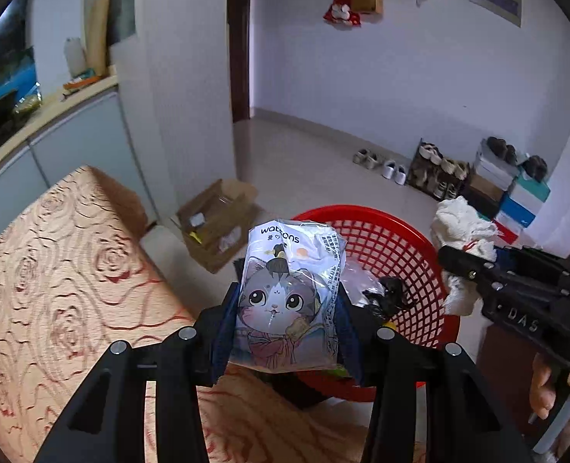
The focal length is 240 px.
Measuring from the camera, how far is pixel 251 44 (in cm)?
155.5

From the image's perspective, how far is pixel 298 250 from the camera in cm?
11.0

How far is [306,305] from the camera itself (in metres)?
0.098

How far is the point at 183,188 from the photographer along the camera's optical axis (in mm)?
809

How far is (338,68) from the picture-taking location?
139.1cm

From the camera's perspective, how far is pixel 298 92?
5.632 ft

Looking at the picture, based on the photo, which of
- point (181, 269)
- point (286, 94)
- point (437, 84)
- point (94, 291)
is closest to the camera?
point (94, 291)

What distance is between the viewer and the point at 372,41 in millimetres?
1119

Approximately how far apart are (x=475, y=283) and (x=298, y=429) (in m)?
0.156

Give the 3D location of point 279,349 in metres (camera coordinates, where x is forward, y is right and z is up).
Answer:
(0.090, -0.002, -0.049)

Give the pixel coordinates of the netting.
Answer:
(458,241)

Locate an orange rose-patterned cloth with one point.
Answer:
[54, 283]

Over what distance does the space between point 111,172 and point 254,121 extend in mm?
1545

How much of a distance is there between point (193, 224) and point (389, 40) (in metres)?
1.604

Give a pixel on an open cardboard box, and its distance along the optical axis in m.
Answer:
(219, 226), 0.857 m

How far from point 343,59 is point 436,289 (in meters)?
1.716

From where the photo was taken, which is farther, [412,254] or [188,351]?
[412,254]

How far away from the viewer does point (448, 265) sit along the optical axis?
0.461 ft

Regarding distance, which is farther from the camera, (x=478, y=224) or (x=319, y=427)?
(x=478, y=224)

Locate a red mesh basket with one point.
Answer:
(400, 245)

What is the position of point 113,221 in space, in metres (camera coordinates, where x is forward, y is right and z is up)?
(0.223, -0.199, 0.012)
